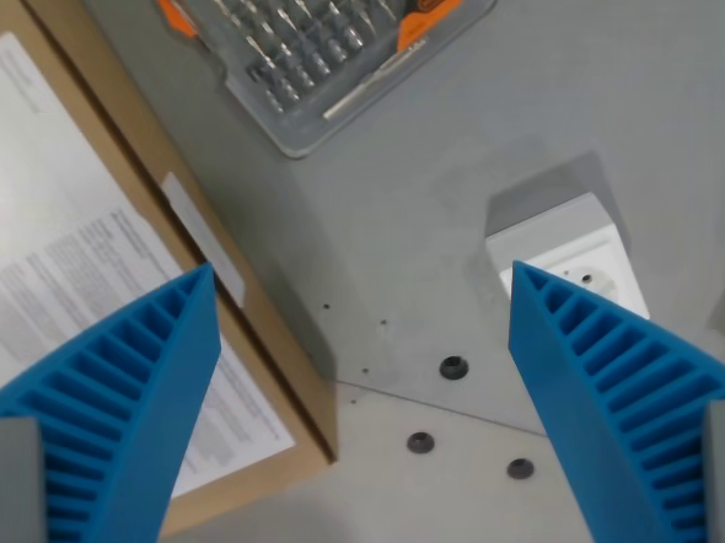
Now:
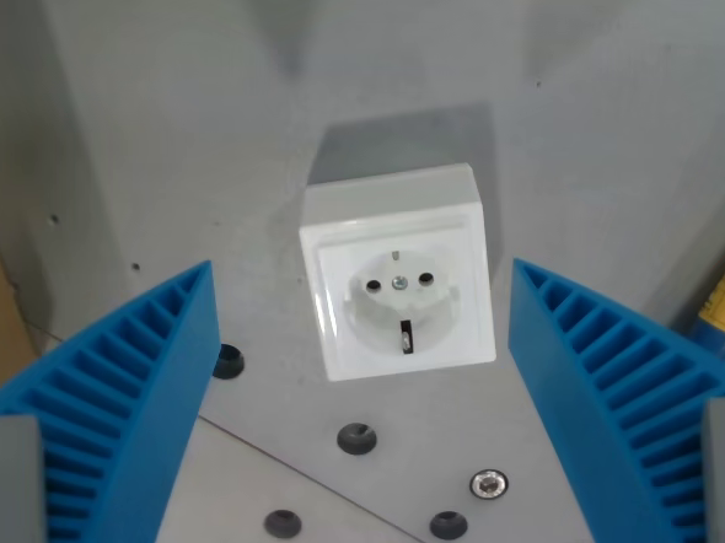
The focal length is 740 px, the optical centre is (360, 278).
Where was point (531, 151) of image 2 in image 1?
[632, 171]
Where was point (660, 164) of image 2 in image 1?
out of view
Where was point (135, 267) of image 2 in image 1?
[383, 322]
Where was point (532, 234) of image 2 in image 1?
[648, 223]
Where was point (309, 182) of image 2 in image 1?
[485, 235]
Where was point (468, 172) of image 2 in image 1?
[594, 199]
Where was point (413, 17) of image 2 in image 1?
[530, 115]
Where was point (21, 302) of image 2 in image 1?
[315, 365]
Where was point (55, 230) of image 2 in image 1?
[328, 313]
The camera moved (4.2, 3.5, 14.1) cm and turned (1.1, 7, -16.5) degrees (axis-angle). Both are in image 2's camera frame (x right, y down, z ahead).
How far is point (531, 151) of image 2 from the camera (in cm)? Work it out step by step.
Same point in image 1: (632, 171)
Lens distortion: small
Without the rotation = (632, 171) rotated by (-1.1, -7, 16.5) degrees = (550, 255)
Disparity in y = 255 - 151 = 104 px
Pixels from centre = 255 - 278 = -23 px
Depth = (focal length × move down - pixels from centre × move ahead) / disparity = (740 × 3.5 - (-23) × 14.1) / 104 = (2590 - (-324.3)) / 104 = 2914.3 / 104 = 28.0 cm
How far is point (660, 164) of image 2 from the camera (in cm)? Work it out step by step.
Same point in image 1: out of view, so can't triangulate
Estimated depth ≈ 28.3 cm
